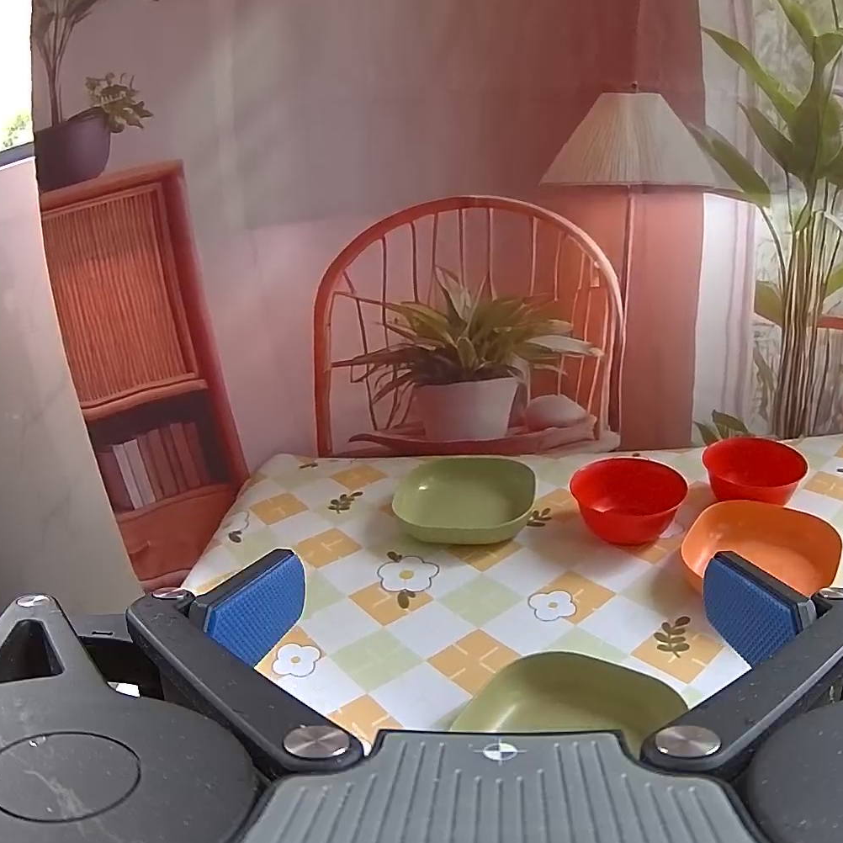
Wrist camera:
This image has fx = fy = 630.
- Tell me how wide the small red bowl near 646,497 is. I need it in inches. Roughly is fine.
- around 4 in
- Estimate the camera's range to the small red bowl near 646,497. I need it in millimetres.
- around 665 mm
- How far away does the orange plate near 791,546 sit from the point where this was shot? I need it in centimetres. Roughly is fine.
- around 58 cm
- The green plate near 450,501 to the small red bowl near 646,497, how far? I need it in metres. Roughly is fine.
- around 0.22 m
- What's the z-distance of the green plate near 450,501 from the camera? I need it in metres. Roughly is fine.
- around 0.71 m
